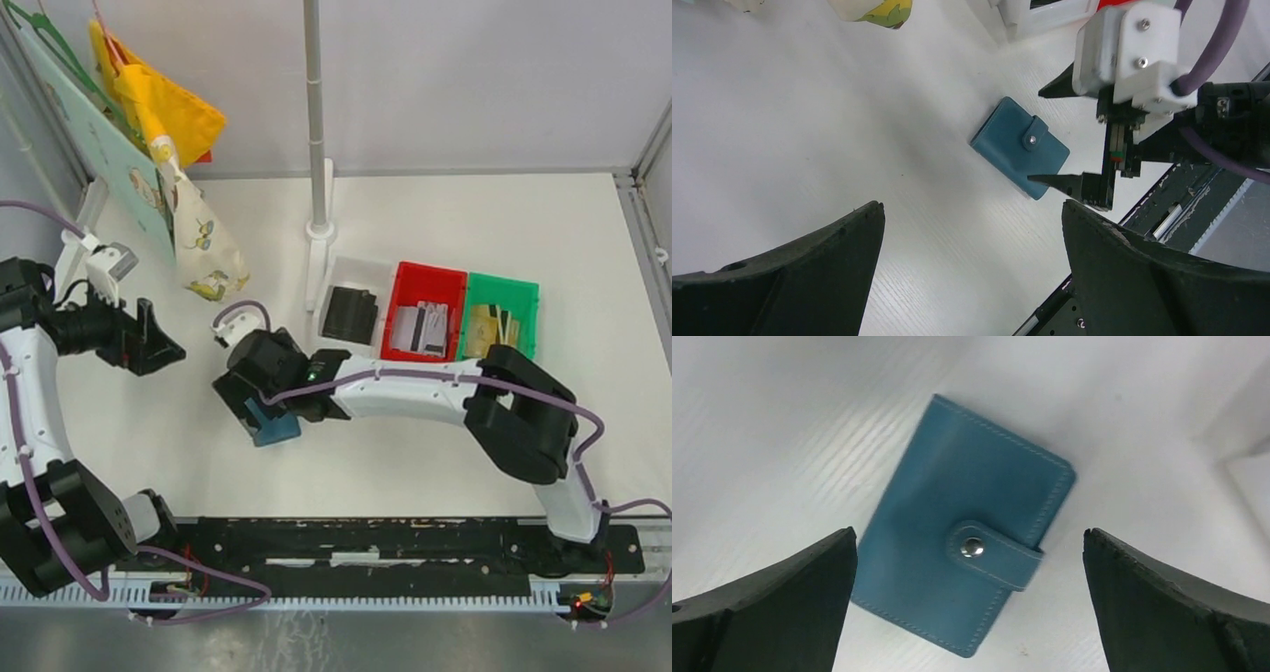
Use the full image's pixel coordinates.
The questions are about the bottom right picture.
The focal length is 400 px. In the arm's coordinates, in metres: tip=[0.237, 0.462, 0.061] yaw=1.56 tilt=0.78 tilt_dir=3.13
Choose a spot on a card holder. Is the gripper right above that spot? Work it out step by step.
Card holder: pixel (962, 577)
Going straight down, the gripper lands at: (969, 522)
Error right in the picture: about -0.003 m
Error up in the picture: about -0.026 m
Picture right, in the arm's axes = (cos(yaw), sin(yaw)) = (cos(1.56), sin(1.56)) = (0.011, 1.000)
Picture up, in the arm's axes = (-sin(yaw), cos(yaw)) = (-1.000, 0.011)
Move = error right * picture right + error up * picture up = -0.003 * (0.011, 1.000) + (-0.026) * (-1.000, 0.011) = (0.026, -0.003) m
New position = tip + move = (0.237, 0.462) + (0.026, -0.003) = (0.263, 0.459) m
Length of the move = sqrt(0.026^2 + (-0.003)^2) = 0.026 m
Lined up (within 0.02 m)? 0.026 >= 0.02, so no
